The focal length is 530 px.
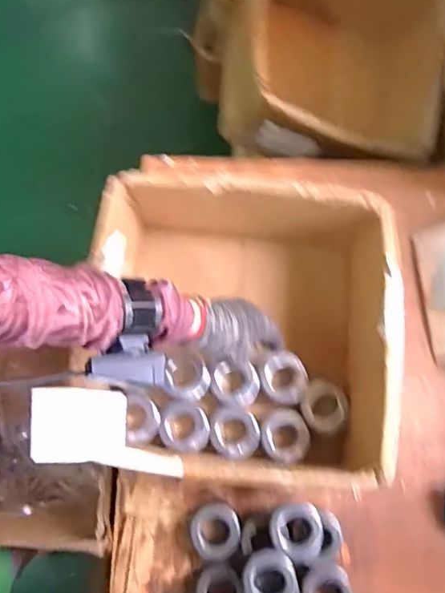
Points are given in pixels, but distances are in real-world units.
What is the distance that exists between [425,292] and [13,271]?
549 mm

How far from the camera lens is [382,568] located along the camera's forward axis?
670 millimetres

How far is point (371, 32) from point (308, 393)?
0.71 meters

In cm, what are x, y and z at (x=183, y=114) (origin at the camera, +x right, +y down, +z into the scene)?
(-13.0, -60.2, 175.2)

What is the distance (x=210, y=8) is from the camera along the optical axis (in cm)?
112.2

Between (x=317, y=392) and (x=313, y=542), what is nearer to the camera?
(x=313, y=542)

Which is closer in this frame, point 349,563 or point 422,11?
point 349,563

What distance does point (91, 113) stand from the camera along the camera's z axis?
5.791 feet

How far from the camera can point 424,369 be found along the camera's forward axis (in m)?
0.74

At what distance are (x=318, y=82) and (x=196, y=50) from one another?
1.136ft

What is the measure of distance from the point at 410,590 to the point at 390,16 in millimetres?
927

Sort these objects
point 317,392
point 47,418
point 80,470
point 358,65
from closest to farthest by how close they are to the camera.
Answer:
point 47,418 < point 317,392 < point 80,470 < point 358,65

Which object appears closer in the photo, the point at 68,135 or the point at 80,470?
the point at 80,470

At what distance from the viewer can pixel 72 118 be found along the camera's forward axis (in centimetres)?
173.9

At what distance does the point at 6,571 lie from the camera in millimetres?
776

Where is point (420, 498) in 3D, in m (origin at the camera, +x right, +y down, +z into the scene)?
(0.258, 0.263, 0.698)

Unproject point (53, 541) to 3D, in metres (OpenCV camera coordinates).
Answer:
(-0.215, 0.311, 0.671)

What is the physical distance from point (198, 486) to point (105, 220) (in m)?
0.35

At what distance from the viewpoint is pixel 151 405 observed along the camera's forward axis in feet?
2.19

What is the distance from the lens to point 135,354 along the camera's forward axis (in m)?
0.47

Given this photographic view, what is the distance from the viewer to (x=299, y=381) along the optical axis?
0.69 m

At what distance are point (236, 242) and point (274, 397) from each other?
0.22 metres

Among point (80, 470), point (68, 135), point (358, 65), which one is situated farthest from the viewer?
point (68, 135)
